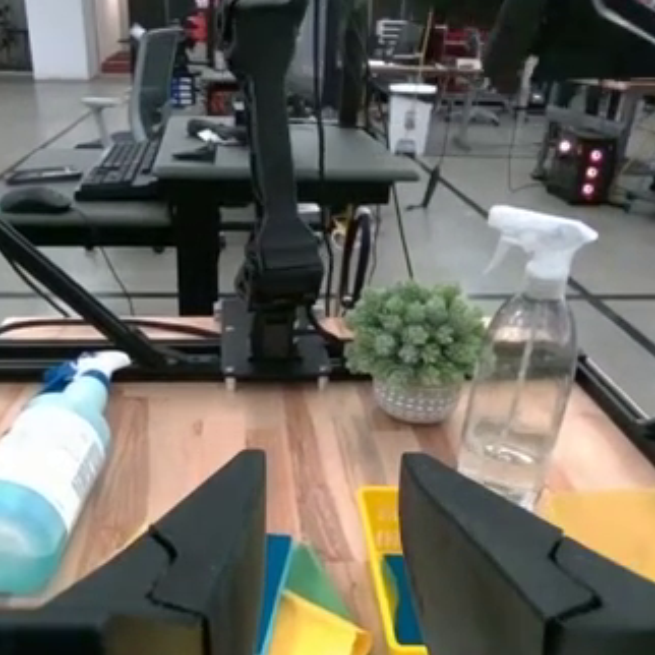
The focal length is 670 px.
Are the robot's fingers to the left of the small white bottle at (x=9, y=521)?
(1) No
(2) Yes

1

which way does the yellow cloth at (x=320, y=647) need to move to get to the small white bottle at (x=9, y=521)? left or right?
(1) left
(2) right

1

When the small white bottle at (x=9, y=521) is moved to the yellow cloth at (x=320, y=647), is the motion up or down in the image?
(1) down
(2) up

1

